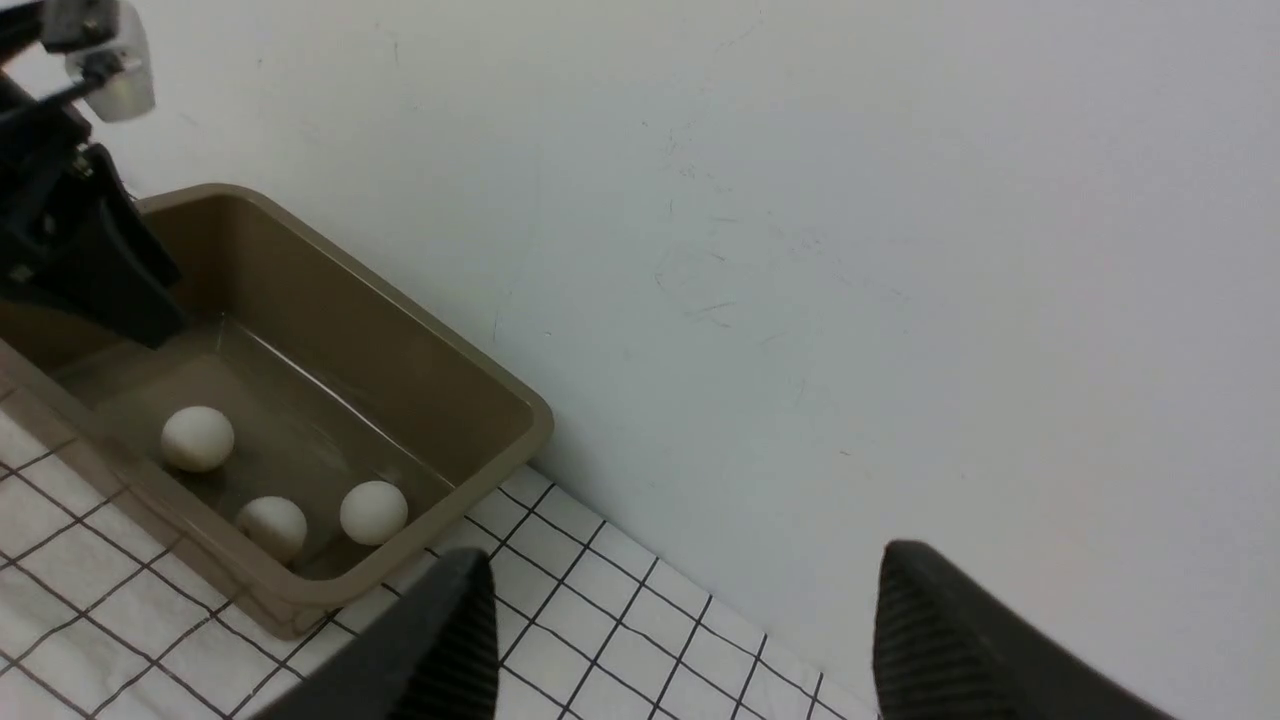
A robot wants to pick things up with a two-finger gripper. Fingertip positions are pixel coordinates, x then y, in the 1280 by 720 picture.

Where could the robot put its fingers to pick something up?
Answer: [[142, 447], [247, 458]]

